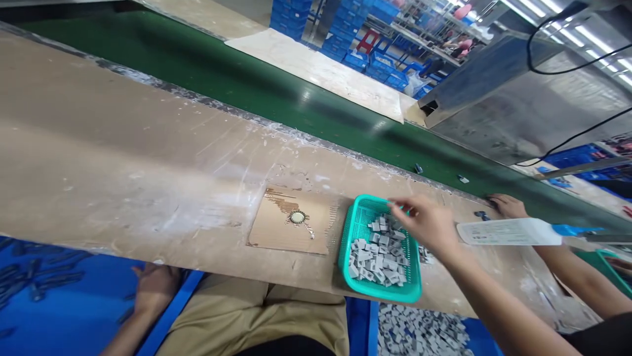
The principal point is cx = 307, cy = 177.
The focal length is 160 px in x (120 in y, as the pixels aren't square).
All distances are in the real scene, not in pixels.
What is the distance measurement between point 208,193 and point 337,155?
332mm

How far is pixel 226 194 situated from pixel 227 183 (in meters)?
0.03

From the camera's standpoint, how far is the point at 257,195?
1.034 ft

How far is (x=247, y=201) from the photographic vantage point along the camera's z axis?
11.92 inches

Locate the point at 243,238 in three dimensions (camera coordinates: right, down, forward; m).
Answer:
(-0.110, 0.138, 0.268)

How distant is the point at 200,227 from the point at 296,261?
18.0 cm

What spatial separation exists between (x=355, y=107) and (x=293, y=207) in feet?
1.92

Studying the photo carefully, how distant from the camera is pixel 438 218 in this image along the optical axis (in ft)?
0.80

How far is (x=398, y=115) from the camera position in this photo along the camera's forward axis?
0.72m

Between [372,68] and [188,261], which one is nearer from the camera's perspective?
[188,261]

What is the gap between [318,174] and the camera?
1.272 feet

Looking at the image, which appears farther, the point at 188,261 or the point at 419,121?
the point at 419,121

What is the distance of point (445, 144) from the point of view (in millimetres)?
775

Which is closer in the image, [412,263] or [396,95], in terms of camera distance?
[412,263]

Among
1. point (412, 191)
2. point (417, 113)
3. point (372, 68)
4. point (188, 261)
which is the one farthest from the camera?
point (372, 68)

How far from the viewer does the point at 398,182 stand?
0.48 metres

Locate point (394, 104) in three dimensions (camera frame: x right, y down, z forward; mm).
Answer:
(435, -483, 785)

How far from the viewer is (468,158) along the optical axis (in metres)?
0.81

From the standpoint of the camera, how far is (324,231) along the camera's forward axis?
12.29 inches

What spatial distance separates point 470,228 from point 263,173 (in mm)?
585

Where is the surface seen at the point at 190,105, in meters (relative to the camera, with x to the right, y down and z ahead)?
(-0.276, -0.226, 0.368)

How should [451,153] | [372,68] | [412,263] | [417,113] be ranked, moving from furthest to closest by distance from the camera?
[372,68] → [417,113] → [451,153] → [412,263]

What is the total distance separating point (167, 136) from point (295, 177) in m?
0.28
